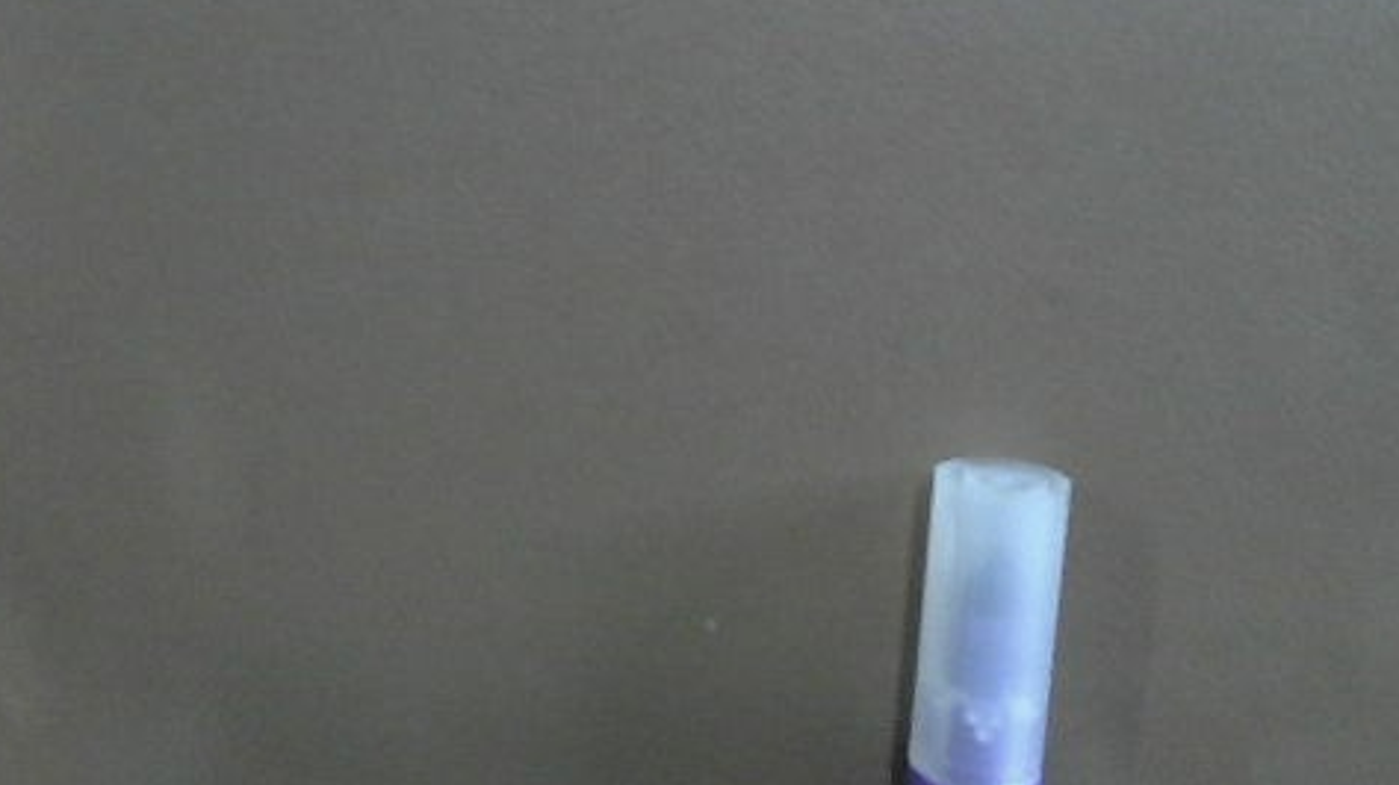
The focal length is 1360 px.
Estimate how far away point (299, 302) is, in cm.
16.0
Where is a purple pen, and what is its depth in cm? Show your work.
Location: (1002, 512)
Edges: (912, 702), (1047, 715)
Size in the image = √((1047 − 912)² + (715 − 702)²) = 136 px
Real size ≈ 1.5 cm
Depth = focal length × real size / size in the image = 1360 × 1.5 / 136 = 15.0 cm
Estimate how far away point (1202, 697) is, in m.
0.166
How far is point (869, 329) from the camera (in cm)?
16.1
